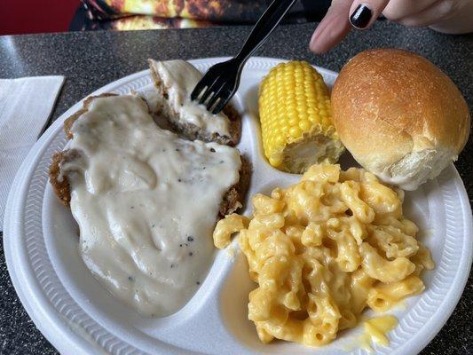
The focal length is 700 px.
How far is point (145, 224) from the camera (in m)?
0.38
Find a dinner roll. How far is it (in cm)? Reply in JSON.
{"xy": [399, 116], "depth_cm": 36.7}
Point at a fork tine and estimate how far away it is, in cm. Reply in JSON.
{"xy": [216, 96], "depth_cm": 44.4}
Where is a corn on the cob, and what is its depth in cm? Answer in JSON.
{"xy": [296, 118], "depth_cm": 40.3}
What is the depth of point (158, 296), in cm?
36.1
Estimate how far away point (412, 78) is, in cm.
37.8
